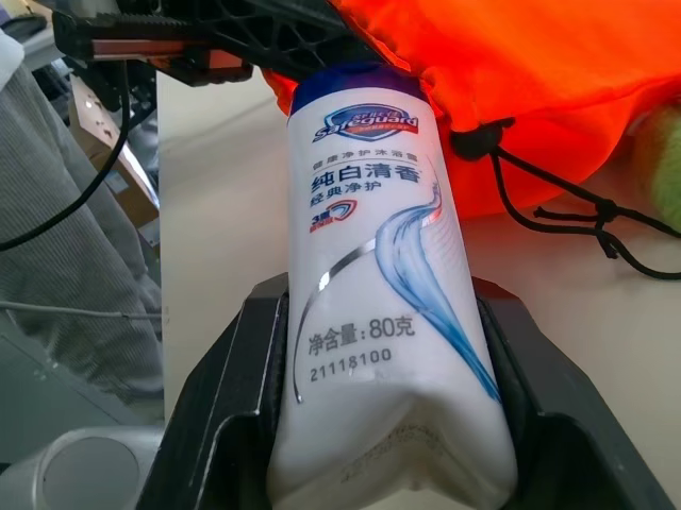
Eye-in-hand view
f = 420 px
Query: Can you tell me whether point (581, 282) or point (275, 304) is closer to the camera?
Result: Point (275, 304).
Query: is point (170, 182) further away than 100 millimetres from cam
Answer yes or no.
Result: Yes.
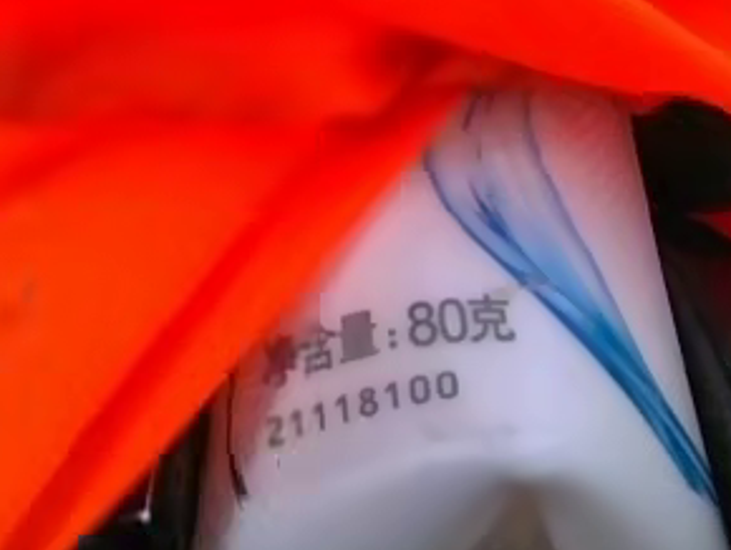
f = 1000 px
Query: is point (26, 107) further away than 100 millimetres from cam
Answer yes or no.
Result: No.
